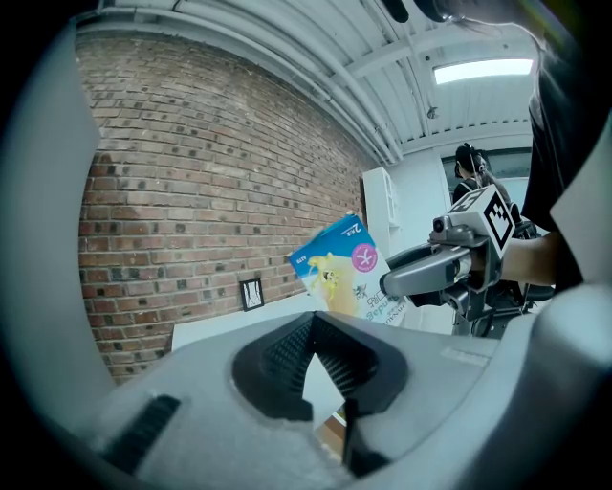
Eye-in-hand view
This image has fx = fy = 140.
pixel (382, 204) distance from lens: 1485 mm
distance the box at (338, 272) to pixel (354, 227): 49 mm
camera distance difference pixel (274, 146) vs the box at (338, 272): 689 mm
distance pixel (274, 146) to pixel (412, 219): 2330 mm
